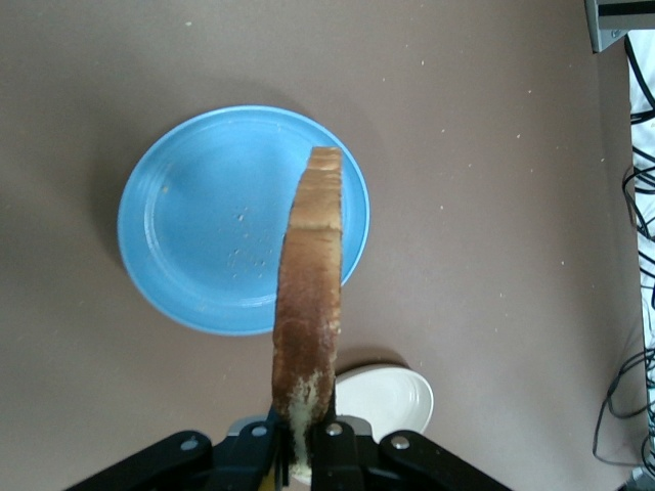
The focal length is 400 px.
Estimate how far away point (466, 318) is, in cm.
50.0
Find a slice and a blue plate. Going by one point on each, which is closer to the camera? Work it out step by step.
Slice: pixel (311, 297), depth ~ 11.4 cm
Blue plate: pixel (206, 225), depth ~ 32.2 cm
Comparison: 11.4 < 32.2
Closer: slice
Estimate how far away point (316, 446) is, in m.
0.108
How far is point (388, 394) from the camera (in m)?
0.503
